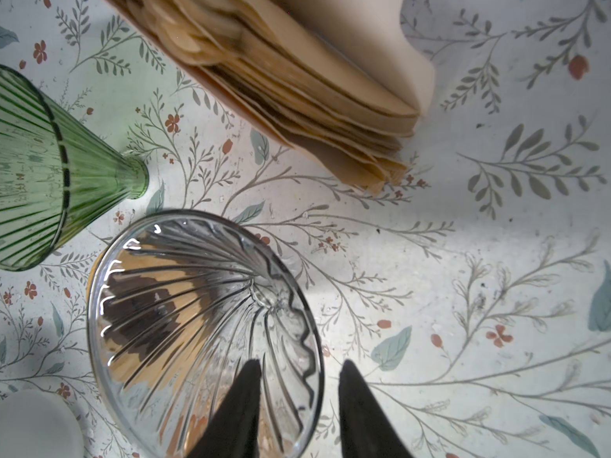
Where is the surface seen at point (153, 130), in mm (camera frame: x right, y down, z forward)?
(-115, -70, 195)

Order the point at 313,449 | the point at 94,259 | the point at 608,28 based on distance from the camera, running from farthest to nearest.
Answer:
the point at 94,259 → the point at 313,449 → the point at 608,28

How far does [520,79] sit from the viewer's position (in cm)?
13.8

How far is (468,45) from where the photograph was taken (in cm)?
14.1

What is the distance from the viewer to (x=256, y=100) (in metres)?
0.088

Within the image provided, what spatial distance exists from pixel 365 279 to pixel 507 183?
93 millimetres

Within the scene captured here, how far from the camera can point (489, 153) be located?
145 millimetres

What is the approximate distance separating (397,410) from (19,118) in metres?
0.281

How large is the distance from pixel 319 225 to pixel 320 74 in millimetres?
94

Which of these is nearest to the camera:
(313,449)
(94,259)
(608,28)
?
(608,28)

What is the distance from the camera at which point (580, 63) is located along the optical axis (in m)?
0.131

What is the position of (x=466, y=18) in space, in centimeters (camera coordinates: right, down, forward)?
(8.6, -10.6, 14.0)

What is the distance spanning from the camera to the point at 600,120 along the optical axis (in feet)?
0.433

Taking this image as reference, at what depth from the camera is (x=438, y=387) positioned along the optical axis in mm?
165

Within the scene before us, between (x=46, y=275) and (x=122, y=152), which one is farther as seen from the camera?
(x=46, y=275)

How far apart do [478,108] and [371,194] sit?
70 mm

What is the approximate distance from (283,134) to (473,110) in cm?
11.5

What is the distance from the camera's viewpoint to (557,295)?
0.145 meters

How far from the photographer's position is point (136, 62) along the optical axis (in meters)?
0.192

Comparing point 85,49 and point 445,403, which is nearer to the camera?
point 445,403

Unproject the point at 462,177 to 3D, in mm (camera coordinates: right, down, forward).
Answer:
(88, -28, 149)

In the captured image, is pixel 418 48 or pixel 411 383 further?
pixel 411 383

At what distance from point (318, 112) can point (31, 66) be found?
283 millimetres
